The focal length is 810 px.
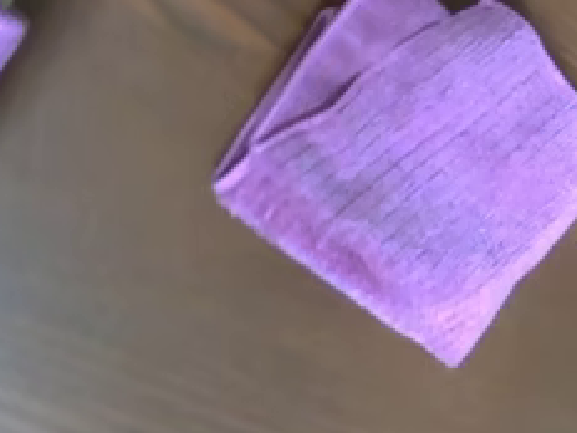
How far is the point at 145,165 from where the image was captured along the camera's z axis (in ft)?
1.167

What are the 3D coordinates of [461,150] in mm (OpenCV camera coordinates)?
(78, -30, 360)

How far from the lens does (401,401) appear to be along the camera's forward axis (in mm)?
402

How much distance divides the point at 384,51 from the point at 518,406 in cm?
20.7

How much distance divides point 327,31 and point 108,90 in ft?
0.301

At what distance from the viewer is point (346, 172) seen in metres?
0.351

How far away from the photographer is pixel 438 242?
0.357 metres

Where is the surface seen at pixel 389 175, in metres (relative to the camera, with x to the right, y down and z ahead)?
(0.045, -0.018, 0.357)

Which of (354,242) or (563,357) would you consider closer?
(354,242)

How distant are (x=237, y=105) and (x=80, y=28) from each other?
0.223ft

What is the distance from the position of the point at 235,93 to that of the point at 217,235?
6.2cm

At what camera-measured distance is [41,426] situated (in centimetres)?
35.3

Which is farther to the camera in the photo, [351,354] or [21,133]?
[351,354]

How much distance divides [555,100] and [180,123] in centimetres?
16.7

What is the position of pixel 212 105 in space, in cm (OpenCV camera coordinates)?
(-3.0, -4.7, 36.2)

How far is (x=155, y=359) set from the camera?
0.364m

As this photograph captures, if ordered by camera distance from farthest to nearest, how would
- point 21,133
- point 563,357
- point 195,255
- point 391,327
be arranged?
point 563,357 > point 391,327 > point 195,255 > point 21,133

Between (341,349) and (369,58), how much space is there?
138 millimetres

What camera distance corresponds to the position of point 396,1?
0.346m

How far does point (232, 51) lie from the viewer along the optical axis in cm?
36.2

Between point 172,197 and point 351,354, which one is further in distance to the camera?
point 351,354

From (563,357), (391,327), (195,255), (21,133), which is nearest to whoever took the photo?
(21,133)

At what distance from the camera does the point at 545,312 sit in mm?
424
